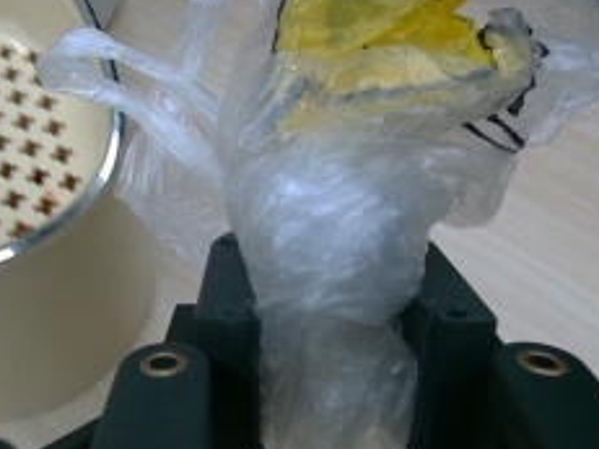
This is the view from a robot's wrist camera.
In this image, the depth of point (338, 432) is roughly 0.082 metres.
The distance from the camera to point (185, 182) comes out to 0.125 metres.
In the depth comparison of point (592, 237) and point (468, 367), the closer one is point (468, 367).
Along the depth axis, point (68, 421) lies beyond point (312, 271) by 0.158 metres.
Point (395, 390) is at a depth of 0.082 metres.
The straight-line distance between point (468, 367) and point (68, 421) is 0.216 metres.
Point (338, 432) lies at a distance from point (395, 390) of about 0.010 metres.
